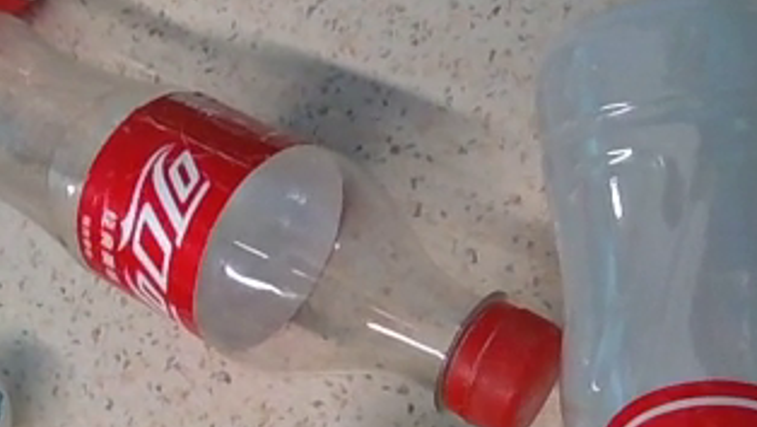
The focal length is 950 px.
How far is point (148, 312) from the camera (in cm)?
31.3
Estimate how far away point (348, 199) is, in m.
0.236
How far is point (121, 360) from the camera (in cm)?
31.4
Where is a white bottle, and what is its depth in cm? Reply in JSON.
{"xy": [700, 394], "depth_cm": 17.9}
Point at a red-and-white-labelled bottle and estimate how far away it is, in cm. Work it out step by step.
Position in the image: (249, 235)
Edges: (178, 322), (264, 125)
Apparent span = √((264 − 178)² + (322 − 125)²) = 215 px
Real span ≈ 5.6 cm
Distance = focal length × real span ÷ apparent span = 950 × 5.6 ÷ 215 = 24.7 cm
